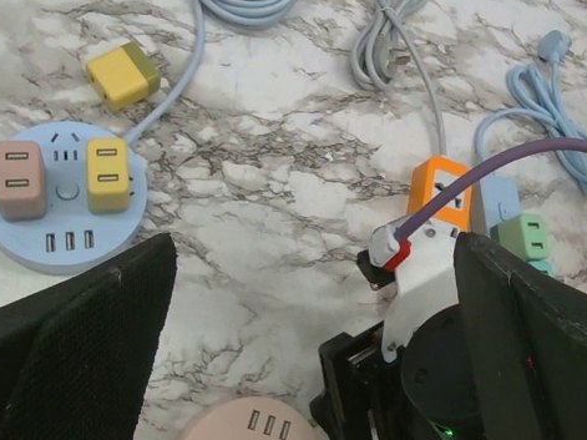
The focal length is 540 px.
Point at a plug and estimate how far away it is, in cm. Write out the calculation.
Position in the image: (19, 170)
Edges: (17, 140), (20, 220)
Size in pixels = sqrt((20 - 17)**2 + (220 - 140)**2) = 80 px
True size ~ 5.3 cm
Distance from the camera = focal length * true size / size in pixels = 540 * 5.3 / 80 = 35.8 cm
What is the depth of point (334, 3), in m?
0.573
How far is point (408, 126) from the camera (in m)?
0.551
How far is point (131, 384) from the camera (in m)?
0.117
